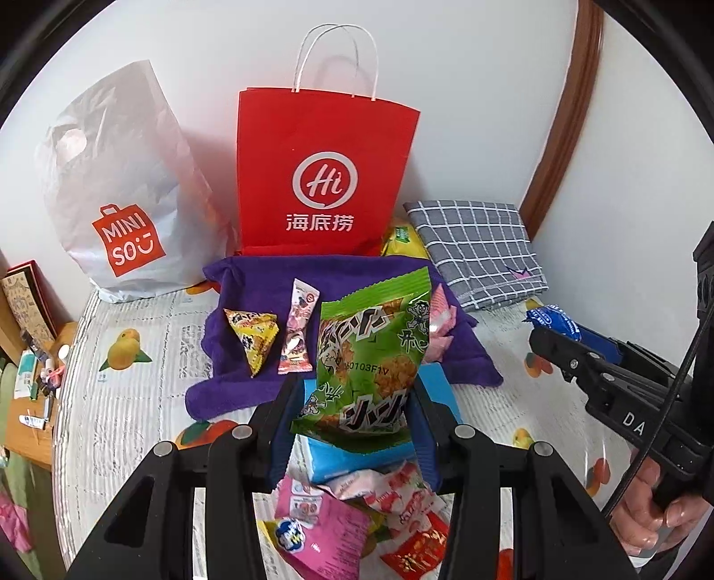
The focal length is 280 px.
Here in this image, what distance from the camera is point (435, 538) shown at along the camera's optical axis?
0.586 ft

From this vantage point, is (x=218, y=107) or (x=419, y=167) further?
(x=419, y=167)

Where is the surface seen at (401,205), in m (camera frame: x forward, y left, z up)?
(0.521, -0.099, 0.212)

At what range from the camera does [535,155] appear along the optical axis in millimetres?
500

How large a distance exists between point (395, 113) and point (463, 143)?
0.27 meters

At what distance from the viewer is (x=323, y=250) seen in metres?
0.41

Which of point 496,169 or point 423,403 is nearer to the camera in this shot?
point 423,403

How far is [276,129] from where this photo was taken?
0.25 metres

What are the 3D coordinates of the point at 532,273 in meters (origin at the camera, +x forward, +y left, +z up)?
(0.526, -0.411, 0.083)

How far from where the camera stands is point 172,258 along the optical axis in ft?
0.97

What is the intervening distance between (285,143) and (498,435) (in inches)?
17.40

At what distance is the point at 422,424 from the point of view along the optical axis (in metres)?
0.08

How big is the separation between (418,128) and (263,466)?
53.4 cm

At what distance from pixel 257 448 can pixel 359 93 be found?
48.1 cm

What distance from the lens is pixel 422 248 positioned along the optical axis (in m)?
0.46

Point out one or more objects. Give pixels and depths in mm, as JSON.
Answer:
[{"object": "green snack bag", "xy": [373, 362], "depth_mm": 104}, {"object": "purple towel", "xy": [357, 277], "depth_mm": 430}, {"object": "pink stick pack", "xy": [299, 335], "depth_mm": 307}, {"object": "red paper bag", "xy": [321, 174], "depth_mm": 314}, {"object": "yellow triangle pack", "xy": [255, 335], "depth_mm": 273}]

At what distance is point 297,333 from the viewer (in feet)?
1.01
